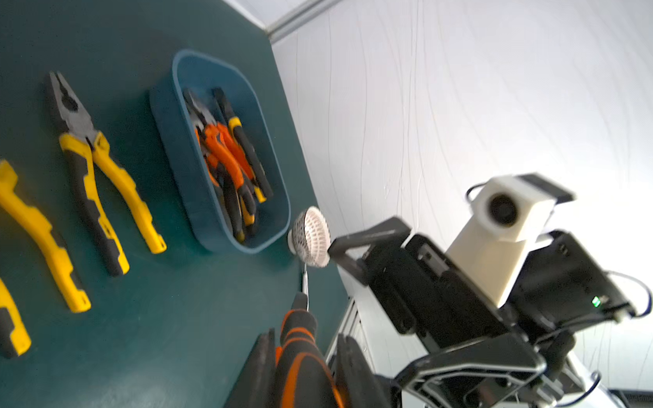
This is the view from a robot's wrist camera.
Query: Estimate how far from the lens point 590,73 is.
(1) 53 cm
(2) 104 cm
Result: 1
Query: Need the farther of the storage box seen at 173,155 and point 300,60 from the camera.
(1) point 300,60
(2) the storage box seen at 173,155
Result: 1
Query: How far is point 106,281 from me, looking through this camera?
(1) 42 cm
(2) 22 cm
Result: 2
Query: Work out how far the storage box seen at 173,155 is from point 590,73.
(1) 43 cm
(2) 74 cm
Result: 2
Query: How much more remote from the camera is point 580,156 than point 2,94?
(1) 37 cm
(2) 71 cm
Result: 1
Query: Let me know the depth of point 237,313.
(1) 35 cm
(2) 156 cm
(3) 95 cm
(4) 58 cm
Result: 1
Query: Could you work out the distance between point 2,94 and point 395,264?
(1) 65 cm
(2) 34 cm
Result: 2
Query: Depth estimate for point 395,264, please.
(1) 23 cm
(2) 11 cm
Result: 1
